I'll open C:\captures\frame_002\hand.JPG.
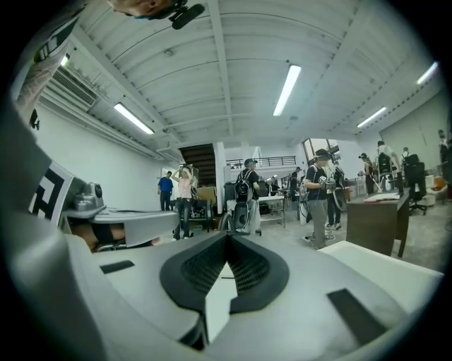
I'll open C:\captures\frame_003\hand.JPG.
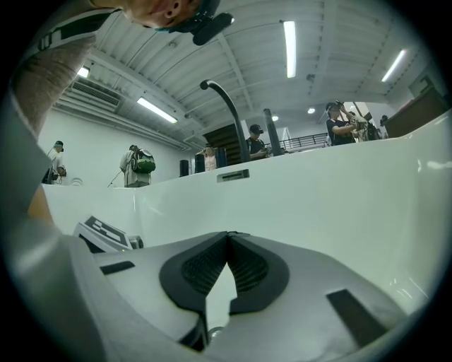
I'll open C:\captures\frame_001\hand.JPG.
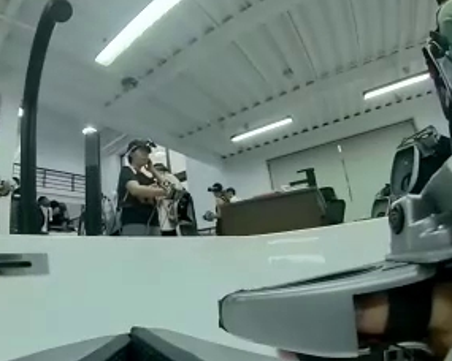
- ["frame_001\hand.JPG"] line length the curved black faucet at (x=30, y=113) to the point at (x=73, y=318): 0.31 m
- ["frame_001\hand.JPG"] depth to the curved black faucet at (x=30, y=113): 0.28 m
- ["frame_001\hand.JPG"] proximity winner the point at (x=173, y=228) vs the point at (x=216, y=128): the point at (x=173, y=228)
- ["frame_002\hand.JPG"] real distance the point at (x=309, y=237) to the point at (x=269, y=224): 1.28 m
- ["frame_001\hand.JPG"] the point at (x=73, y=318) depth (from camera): 0.22 m
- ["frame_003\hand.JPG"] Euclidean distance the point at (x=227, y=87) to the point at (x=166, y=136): 2.52 m
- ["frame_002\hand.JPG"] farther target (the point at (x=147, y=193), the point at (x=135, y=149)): the point at (x=147, y=193)
